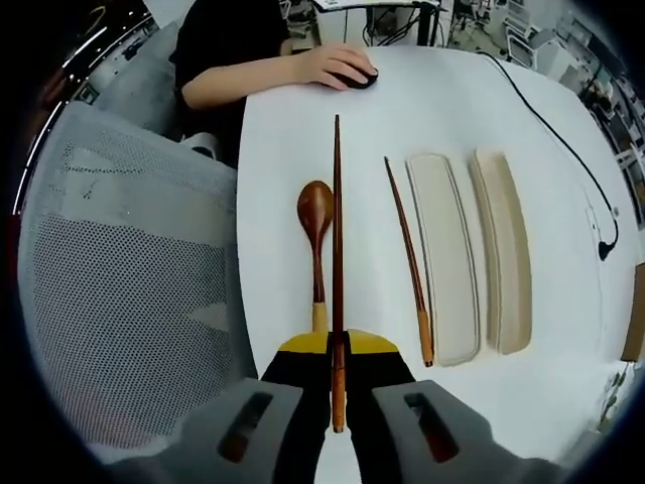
How much farther from the viewer is point (329, 98) than point (329, 325)?
About 8.3 centimetres.

Kindly provide the distance between point (329, 98) and point (281, 115).
About 7.7 centimetres.

What's the depth to point (243, 254)?
About 22.9 centimetres.

Estimate how far from the lens point (476, 83) is.
About 26.1 centimetres.

Estimate the distance from the camera to point (420, 278).
About 19.5 centimetres.

